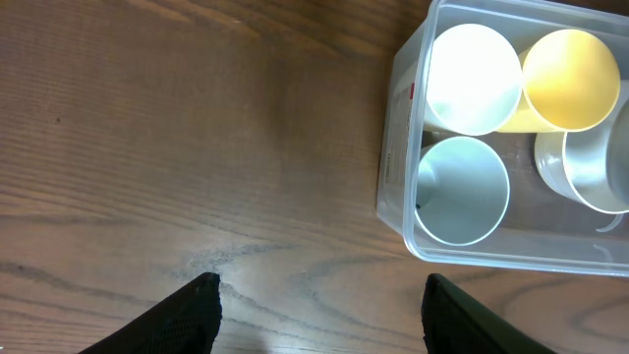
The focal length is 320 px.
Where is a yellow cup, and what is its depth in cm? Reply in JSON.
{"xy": [571, 91], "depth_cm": 25.3}
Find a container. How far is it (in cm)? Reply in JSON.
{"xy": [553, 236], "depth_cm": 33.5}
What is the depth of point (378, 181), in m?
0.30
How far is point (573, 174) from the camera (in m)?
0.30
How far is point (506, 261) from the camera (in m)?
0.22
